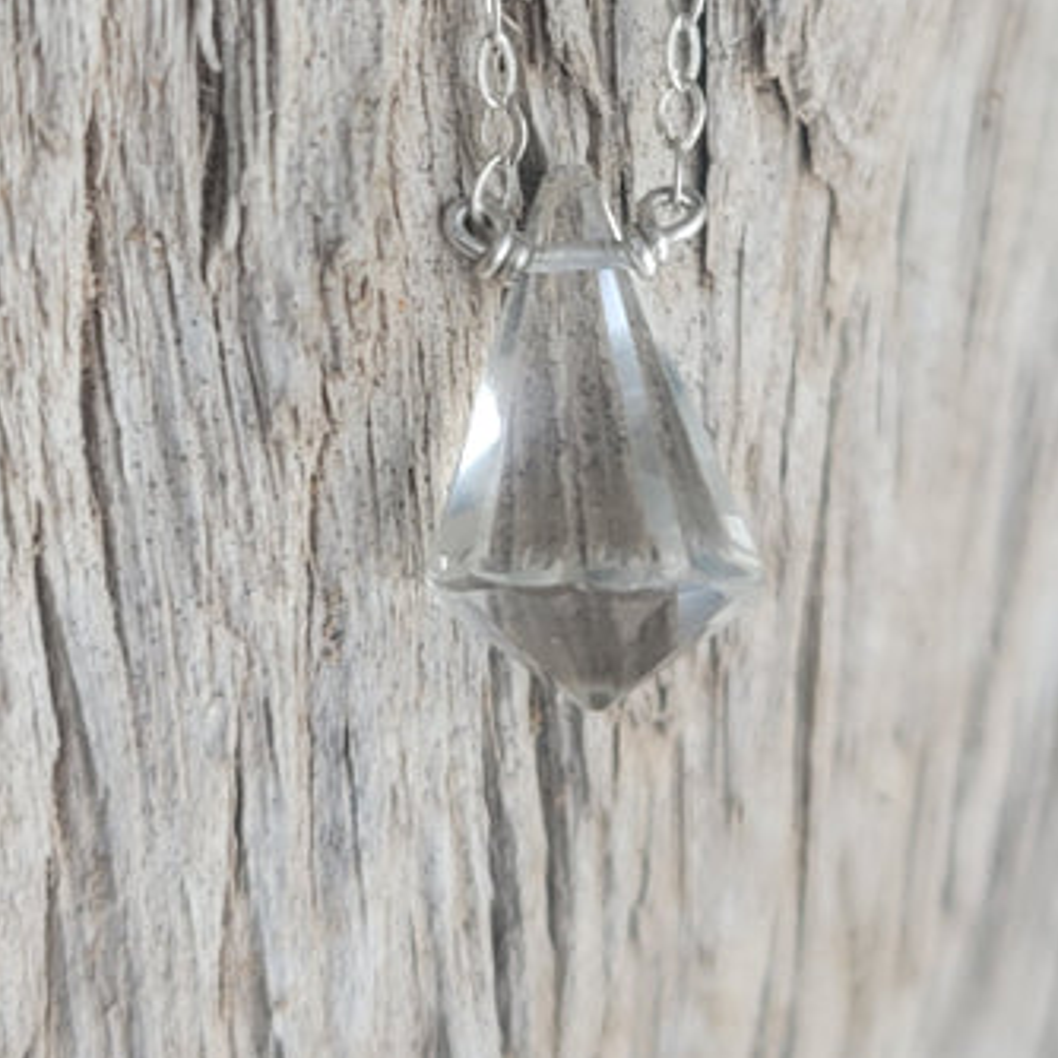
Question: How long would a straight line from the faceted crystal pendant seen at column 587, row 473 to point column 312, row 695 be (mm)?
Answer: 12 mm

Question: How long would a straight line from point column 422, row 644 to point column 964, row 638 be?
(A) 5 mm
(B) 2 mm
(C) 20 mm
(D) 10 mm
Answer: (C)

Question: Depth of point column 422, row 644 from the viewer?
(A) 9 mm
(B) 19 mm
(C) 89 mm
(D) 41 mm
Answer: (C)

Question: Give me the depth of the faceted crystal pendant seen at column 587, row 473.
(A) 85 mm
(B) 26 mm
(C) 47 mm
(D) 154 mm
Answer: (A)

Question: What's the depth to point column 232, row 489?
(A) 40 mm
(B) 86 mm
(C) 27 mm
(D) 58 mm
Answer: (B)

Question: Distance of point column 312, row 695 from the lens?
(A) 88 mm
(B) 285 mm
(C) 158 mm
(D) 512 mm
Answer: (A)

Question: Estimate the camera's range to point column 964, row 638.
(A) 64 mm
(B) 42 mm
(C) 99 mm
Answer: (C)

